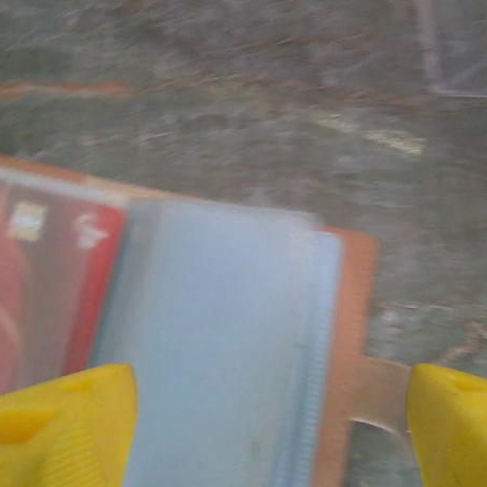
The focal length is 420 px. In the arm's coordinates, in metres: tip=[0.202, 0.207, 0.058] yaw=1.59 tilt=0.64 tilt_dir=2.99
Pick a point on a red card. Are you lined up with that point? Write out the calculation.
Red card: pixel (33, 295)
Spot straight below the gripper: (258, 361)
Offset right in the picture: about -0.067 m
Offset up in the picture: about 0.020 m
Picture right, in the arm's axes = (cos(yaw), sin(yaw)) = (cos(1.59), sin(1.59)) = (-0.019, 1.000)
Picture up, in the arm's axes = (-sin(yaw), cos(yaw)) = (-1.000, -0.019)
Move = offset right * picture right + offset up * picture up = -0.067 * (-0.019, 1.000) + 0.020 * (-1.000, -0.019) = (-0.019, -0.067) m
Target = tip + move = (0.202, 0.207) + (-0.019, -0.067) = (0.183, 0.140) m
Distance to move = sqrt((-0.019)^2 + (-0.067)^2) = 0.070 m
Lined up (within 0.02 m)? 0.070 >= 0.02, so no
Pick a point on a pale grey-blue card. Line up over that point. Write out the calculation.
Pale grey-blue card: pixel (220, 338)
Spot straight below the gripper: (258, 361)
Offset right in the picture: about -0.012 m
Offset up in the picture: about 0.007 m
Picture right, in the arm's axes = (cos(yaw), sin(yaw)) = (cos(1.59), sin(1.59)) = (-0.019, 1.000)
Picture up, in the arm's axes = (-sin(yaw), cos(yaw)) = (-1.000, -0.019)
Move = offset right * picture right + offset up * picture up = -0.012 * (-0.019, 1.000) + 0.007 * (-1.000, -0.019) = (-0.007, -0.012) m
Target = tip + move = (0.202, 0.207) + (-0.007, -0.012) = (0.195, 0.195) m
Distance to move = sqrt((-0.007)^2 + (-0.012)^2) = 0.014 m
Lined up before moving (within 0.02 m)? 0.014 < 0.02, so yes
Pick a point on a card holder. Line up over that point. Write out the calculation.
Card holder: pixel (350, 295)
Spot straight below the gripper: (258, 361)
Offset right in the picture: about 0.032 m
Offset up in the picture: about 0.020 m
Picture right, in the arm's axes = (cos(yaw), sin(yaw)) = (cos(1.59), sin(1.59)) = (-0.019, 1.000)
Picture up, in the arm's axes = (-sin(yaw), cos(yaw)) = (-1.000, -0.019)
Move = offset right * picture right + offset up * picture up = 0.032 * (-0.019, 1.000) + 0.020 * (-1.000, -0.019) = (-0.021, 0.032) m
Target = tip + move = (0.202, 0.207) + (-0.021, 0.032) = (0.181, 0.239) m
Distance to move = sqrt((-0.021)^2 + 0.032^2) = 0.038 m
Lined up before moving (within 0.02 m)? 0.038 >= 0.02, so no
